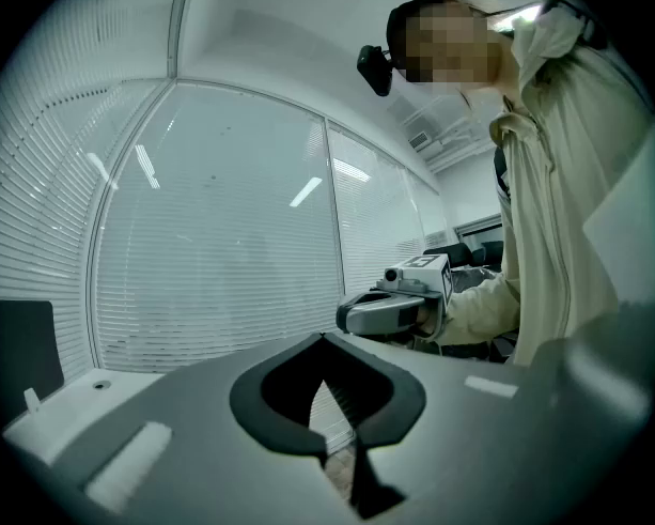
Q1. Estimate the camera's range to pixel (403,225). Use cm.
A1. Approximately 134.0cm.

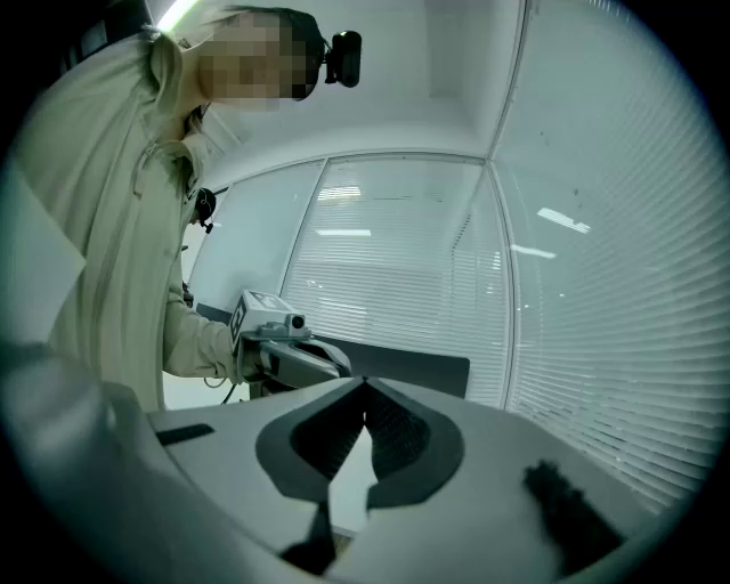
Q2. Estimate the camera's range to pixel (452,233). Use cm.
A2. Approximately 84.7cm.

